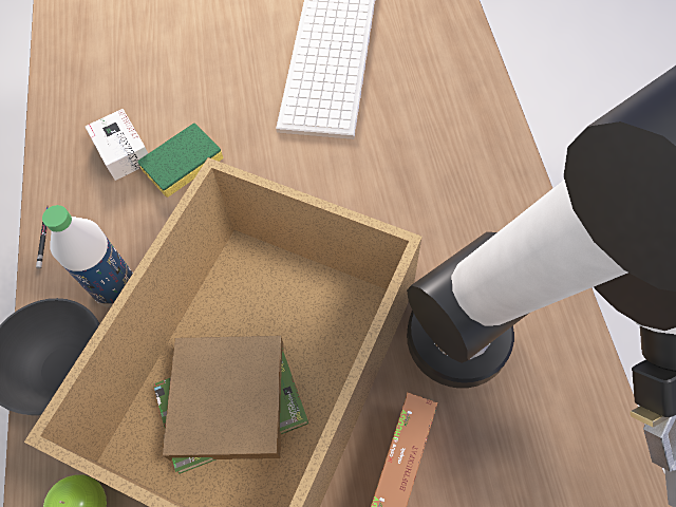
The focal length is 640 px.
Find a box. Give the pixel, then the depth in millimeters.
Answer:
(117,144), 1021 millimeters

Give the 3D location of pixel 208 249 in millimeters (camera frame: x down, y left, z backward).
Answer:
(-5, 186, -925)

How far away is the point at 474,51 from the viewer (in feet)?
3.739

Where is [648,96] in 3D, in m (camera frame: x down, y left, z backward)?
(-0.083, -0.163, -0.339)

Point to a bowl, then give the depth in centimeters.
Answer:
(41, 351), 90.6 centimeters

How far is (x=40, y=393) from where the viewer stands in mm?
878

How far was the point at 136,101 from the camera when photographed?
1.115 meters

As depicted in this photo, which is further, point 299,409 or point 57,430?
point 299,409

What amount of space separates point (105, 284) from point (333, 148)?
16.41 inches

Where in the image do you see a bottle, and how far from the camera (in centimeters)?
(87, 255), 81.0 centimeters

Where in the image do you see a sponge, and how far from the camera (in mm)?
(180, 160), 1023 mm

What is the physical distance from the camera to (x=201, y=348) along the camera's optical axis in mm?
866

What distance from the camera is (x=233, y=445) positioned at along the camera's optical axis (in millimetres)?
806

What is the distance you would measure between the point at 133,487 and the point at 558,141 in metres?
1.509

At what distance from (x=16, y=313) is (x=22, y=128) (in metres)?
1.215

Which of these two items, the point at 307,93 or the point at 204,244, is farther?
the point at 307,93

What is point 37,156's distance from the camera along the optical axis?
42.07 inches

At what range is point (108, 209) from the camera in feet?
3.336

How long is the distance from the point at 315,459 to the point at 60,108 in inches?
31.10

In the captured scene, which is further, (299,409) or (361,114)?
(361,114)

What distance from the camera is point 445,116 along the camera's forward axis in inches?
42.38
